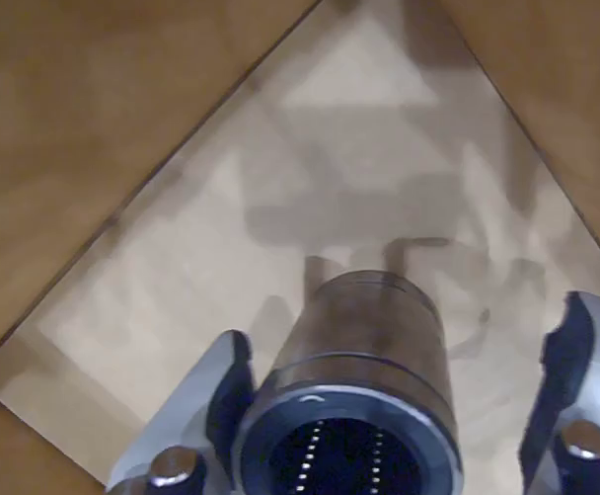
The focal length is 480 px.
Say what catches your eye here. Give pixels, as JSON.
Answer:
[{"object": "dark metal cylinder", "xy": [353, 418]}]

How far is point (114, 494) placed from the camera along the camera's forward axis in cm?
8.4

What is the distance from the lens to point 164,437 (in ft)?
0.310

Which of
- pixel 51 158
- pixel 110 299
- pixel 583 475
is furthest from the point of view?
pixel 110 299

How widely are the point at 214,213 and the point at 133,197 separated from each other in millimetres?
25

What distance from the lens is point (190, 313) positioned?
0.170 metres

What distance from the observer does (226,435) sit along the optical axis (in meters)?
0.098

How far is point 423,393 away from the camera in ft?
0.297

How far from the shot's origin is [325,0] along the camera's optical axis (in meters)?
0.133

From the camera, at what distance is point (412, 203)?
14.1cm

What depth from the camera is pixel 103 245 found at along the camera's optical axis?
0.556ft

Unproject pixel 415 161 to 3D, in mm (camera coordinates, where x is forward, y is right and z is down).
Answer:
(137, 32, -25)

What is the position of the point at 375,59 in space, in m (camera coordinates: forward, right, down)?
(0.133, 0.020, -0.050)

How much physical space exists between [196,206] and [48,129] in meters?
0.067

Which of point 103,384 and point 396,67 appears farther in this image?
point 103,384

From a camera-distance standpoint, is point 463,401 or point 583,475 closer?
point 583,475

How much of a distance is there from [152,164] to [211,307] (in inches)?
1.89
